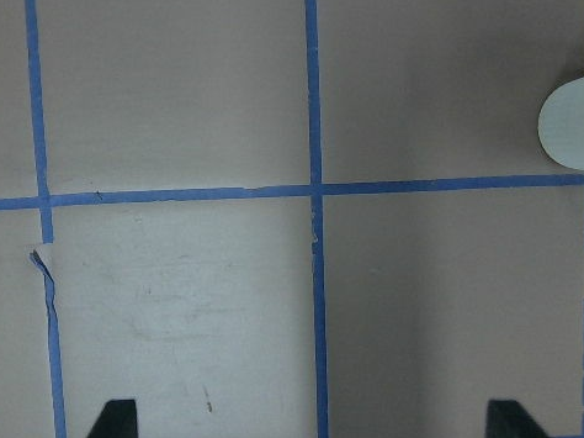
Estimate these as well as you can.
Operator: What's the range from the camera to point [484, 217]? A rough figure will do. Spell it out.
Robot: Fifty-one centimetres.
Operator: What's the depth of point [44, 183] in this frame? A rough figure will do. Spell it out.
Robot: Fifty centimetres.
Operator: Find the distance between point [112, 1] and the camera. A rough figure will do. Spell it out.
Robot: Forty-eight centimetres.
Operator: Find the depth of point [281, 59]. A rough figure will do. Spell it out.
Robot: Forty-nine centimetres.
